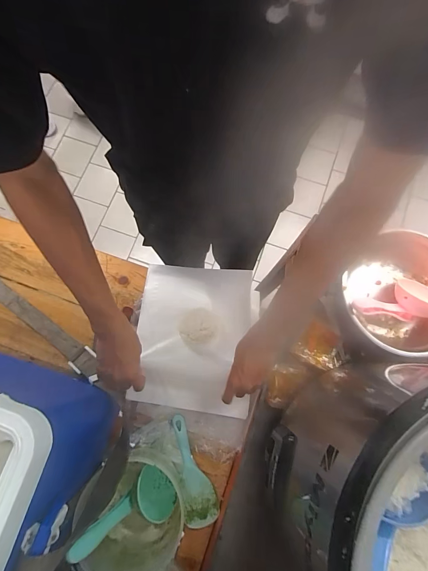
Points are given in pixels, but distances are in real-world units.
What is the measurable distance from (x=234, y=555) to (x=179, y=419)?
0.764 ft

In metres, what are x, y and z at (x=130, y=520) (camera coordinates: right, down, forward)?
(-0.158, 0.444, 0.555)

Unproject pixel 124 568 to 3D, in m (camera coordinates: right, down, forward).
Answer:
(-0.143, 0.454, 0.469)

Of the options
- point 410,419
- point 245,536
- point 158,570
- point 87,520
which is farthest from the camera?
point 245,536

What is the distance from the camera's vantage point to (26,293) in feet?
2.165

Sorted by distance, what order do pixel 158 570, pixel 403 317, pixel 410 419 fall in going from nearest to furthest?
1. pixel 410 419
2. pixel 158 570
3. pixel 403 317

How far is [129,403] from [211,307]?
26.3 centimetres

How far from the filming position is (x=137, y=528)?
0.547 metres

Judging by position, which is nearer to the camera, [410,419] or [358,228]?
[410,419]

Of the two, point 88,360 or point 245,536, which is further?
point 88,360

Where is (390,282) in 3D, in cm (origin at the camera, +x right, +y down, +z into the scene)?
(36.1, -0.5, 62.6)

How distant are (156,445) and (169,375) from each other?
0.134 metres

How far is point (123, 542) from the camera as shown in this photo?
1.703ft

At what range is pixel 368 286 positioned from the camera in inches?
24.89

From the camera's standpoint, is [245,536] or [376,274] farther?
[376,274]

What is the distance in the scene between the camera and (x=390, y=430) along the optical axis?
28.0 cm

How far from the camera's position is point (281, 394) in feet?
1.825

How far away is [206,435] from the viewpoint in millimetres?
585

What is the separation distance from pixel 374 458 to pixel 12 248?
77.0 centimetres

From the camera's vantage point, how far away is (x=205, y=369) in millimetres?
625

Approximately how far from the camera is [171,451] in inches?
22.76

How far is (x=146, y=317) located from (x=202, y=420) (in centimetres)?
23.9

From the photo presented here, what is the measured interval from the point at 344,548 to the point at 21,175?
493mm
